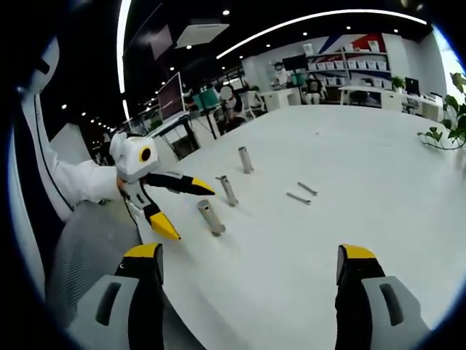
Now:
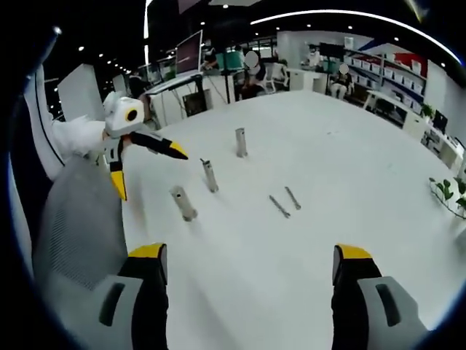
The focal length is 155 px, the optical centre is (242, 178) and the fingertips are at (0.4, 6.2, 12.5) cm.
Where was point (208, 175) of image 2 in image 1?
[226, 190]
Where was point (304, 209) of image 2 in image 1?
[320, 194]
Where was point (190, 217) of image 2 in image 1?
[219, 232]
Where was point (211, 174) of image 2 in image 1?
[229, 188]
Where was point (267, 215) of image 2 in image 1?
[289, 208]
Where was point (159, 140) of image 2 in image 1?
[179, 178]
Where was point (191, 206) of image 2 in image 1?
[219, 221]
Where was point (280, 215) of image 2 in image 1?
[302, 204]
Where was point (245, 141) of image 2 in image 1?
[248, 158]
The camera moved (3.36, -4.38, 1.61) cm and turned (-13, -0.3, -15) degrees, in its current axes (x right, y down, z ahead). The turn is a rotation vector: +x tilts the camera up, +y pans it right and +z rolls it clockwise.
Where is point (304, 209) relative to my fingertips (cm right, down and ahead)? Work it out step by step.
Same point in image 1: (320, 194)
Lens distortion: small
Without the rotation = (320, 194) rotated by (13, 0.3, 15) degrees = (318, 179)
Disparity in y = 179 - 209 = -30 px
Pixels from centre = 179 - 178 = 1 px
Depth = (focal length * move down - pixels from centre * move ahead) / disparity = (155 * (-4.38) - 1 * 1.61) / (-30) = (-678.9 - 1.61) / (-30) = -680.51 / (-30) = 22.7 cm
Right of the camera ~ 9.8 cm
Down from the camera ~ 4.9 cm
From the fingertips = (right, down, depth) - fingertips = (9.8, 4.9, 22.7) - (0.4, 6.2, 12.5) = (9.4, -1.3, 10.2) cm
Would the fingertips close on that exact spot? no
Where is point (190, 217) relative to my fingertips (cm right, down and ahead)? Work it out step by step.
Same point in image 1: (219, 232)
Lens distortion: small
Without the rotation = (219, 232) rotated by (13, 0.3, 15) degrees = (213, 188)
Disparity in y = 188 - 217 = -29 px
Pixels from centre = 188 - 178 = 10 px
Depth = (focal length * move down - pixels from centre * move ahead) / disparity = (155 * (-4.38) - 10 * 1.61) / (-29) = (-678.9 - 16.1) / (-29) = -695 / (-29) = 24.0 cm
Right of the camera ~ -8.6 cm
Down from the camera ~ 6.5 cm
From the fingertips = (right, down, depth) - fingertips = (-8.6, 6.5, 24.0) - (0.4, 6.2, 12.5) = (-9.0, 0.3, 11.5) cm
Would the fingertips close on that exact spot? no
